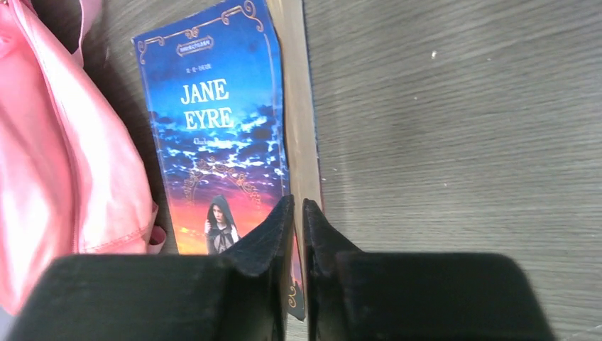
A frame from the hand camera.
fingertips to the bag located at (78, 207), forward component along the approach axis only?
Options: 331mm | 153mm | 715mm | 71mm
71mm

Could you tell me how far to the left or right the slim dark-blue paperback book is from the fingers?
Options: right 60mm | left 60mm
left 60mm

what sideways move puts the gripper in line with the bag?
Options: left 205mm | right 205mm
left 205mm

